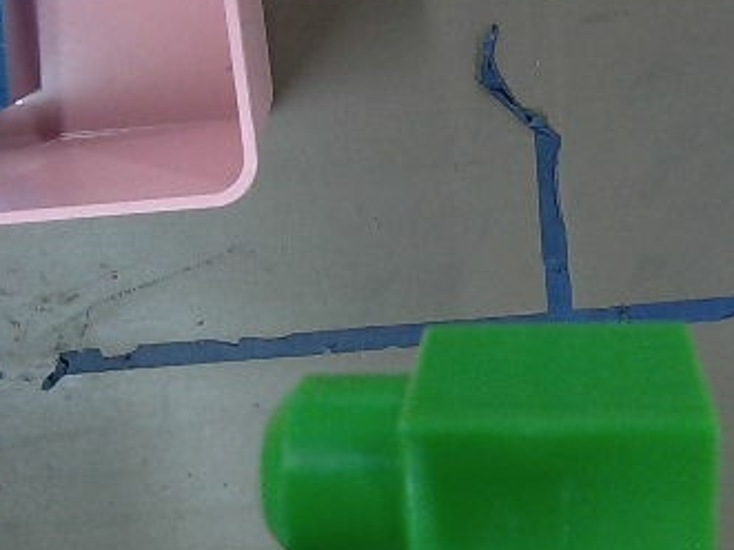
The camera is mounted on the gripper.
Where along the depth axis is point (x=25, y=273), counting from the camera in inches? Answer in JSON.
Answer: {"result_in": 16.8}
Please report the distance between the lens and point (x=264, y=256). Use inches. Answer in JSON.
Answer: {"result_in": 16.5}
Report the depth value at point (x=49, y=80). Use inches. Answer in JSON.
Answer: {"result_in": 15.7}
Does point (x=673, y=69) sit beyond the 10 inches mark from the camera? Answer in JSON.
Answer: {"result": true}
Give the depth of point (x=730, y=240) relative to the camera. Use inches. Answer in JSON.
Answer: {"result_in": 16.0}
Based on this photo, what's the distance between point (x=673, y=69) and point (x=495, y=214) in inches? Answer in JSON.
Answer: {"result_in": 3.4}
